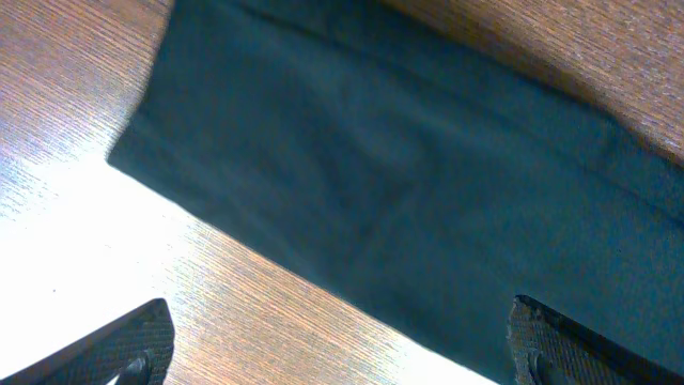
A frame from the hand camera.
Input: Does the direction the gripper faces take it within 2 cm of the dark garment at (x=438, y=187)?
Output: no
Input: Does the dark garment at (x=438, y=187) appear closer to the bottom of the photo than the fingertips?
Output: no
